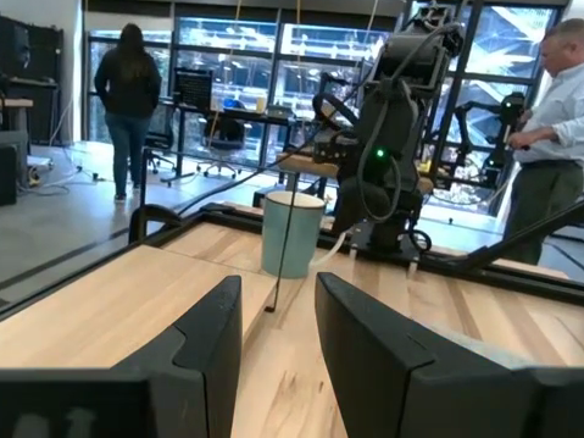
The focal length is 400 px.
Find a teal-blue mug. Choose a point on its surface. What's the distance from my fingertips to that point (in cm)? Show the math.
Where the fingertips would meet: at (277, 291), depth: about 11.0 cm
Teal-blue mug: at (307, 205), depth: about 57.5 cm
Forward = object depth - fingertip depth = 57.5 - 11.0 = 46.5 cm
Right of the fingertips: about 8.8 cm
Down from the fingertips: about -4.3 cm
Total distance = sqrt(forward^2 + right^2 + down^2) = sqrt(46.5^2 + 8.8^2 + (-4.3)^2) = 47.5 cm
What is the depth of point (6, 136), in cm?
321.0
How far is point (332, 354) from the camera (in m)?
0.09
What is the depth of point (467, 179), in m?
2.97
